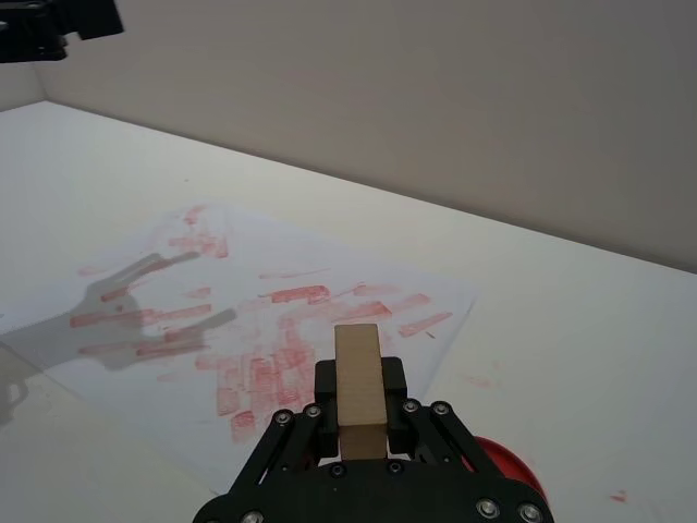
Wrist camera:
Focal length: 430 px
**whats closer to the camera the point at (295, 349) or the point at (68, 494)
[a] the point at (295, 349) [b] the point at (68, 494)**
[b] the point at (68, 494)

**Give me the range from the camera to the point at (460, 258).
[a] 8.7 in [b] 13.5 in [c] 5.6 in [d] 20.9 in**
[b] 13.5 in

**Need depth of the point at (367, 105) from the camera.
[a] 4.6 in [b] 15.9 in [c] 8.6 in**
[b] 15.9 in

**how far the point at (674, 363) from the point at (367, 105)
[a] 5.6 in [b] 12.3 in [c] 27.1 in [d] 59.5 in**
[b] 12.3 in

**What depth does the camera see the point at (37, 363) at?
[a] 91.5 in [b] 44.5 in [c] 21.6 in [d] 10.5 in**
[d] 10.5 in

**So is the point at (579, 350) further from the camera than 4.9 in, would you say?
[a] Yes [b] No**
[a] Yes

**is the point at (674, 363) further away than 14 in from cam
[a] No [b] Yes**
[a] No

